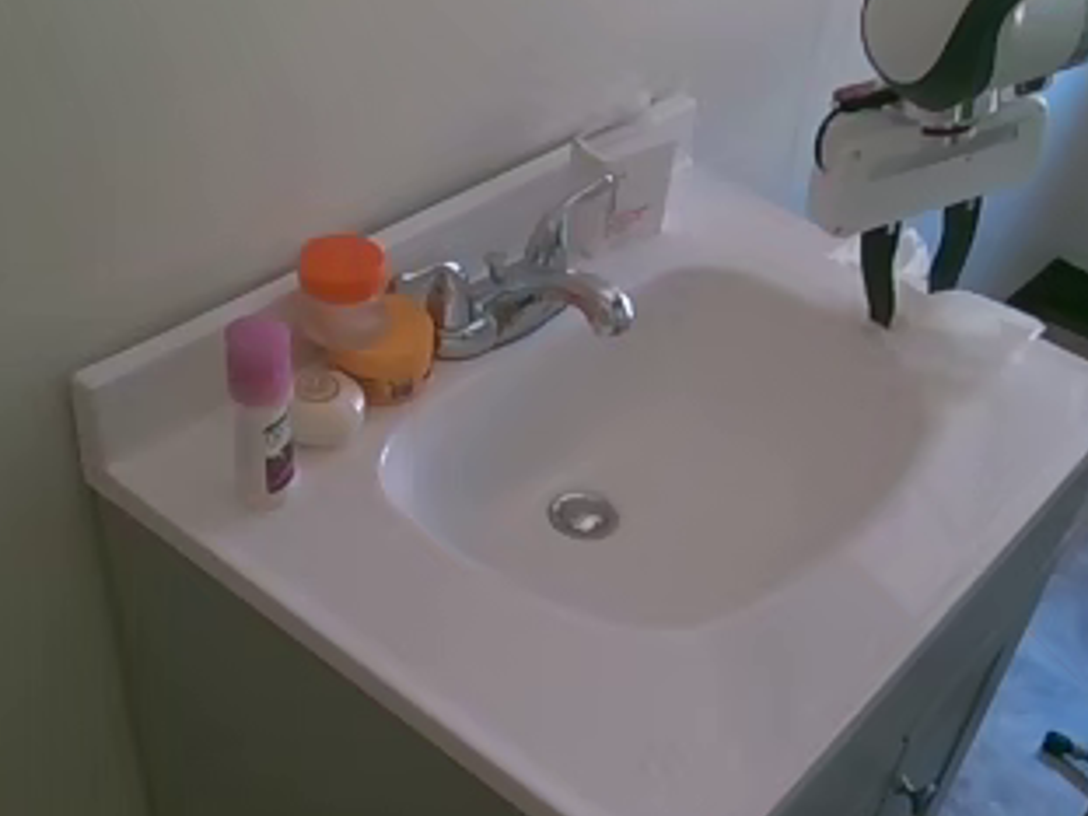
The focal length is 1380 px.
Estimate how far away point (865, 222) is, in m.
0.994
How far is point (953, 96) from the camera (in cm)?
81.9
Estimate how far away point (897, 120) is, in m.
0.966
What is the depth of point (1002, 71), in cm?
82.0
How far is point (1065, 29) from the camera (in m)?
0.825
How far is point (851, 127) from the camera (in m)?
0.957
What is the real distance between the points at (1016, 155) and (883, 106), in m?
0.136
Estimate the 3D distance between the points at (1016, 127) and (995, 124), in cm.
2.3
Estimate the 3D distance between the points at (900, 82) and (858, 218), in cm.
16.7
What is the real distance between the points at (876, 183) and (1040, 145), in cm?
15.3
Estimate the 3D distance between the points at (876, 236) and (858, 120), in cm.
9.3
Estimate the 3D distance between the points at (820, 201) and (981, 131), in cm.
13.6
